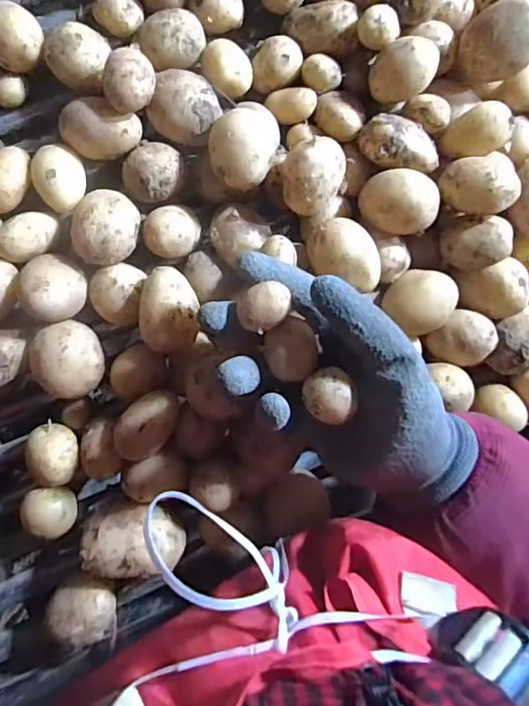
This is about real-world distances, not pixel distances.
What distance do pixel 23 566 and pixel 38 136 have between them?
336 mm

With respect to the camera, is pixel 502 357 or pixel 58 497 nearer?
pixel 58 497

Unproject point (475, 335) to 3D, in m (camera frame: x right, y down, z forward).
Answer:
(0.148, -0.021, 0.386)

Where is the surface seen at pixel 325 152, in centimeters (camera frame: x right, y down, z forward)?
(4.0, -14.0, 32.1)

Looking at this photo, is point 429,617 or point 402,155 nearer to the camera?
point 429,617

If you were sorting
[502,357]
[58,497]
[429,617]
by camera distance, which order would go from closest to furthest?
1. [429,617]
2. [58,497]
3. [502,357]

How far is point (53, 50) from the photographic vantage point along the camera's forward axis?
307 mm

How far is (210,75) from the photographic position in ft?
1.107

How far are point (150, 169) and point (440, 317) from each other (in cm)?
23.1

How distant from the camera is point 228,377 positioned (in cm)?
28.3

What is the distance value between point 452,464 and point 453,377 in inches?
3.58

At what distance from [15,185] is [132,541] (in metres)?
0.257

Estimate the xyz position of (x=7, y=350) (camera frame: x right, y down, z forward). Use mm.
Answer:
(-183, -6, 333)

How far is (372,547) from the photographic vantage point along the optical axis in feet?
0.968

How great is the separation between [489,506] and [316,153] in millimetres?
229

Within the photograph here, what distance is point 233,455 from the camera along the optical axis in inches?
14.49

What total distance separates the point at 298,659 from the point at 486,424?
177 mm

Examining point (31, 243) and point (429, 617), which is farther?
point (31, 243)

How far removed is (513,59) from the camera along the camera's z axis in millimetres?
337

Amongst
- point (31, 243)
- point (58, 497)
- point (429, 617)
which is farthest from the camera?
point (58, 497)

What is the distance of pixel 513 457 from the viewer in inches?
12.84

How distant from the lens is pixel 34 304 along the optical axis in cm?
31.1

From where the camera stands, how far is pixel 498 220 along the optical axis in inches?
14.00
